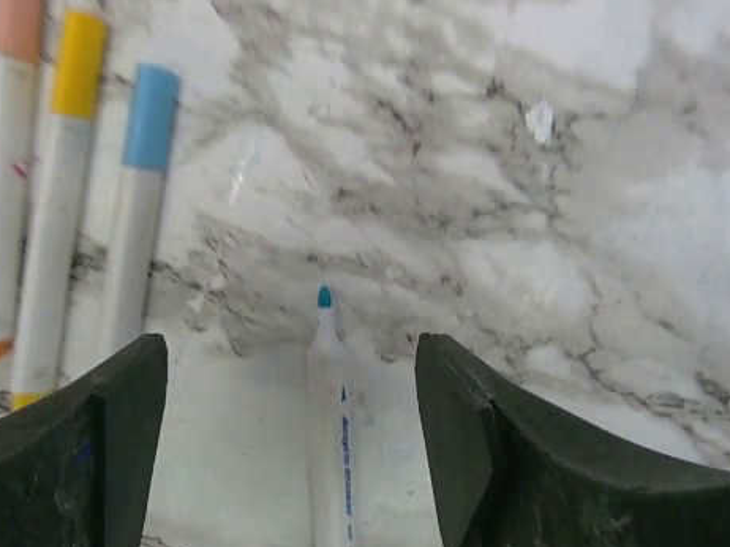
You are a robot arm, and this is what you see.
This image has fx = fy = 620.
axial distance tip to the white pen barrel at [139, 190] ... 2.2 inches
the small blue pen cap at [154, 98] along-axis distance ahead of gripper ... 2.9 inches
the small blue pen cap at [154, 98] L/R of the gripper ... left
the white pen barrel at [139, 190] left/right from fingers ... left: 1.8 inches
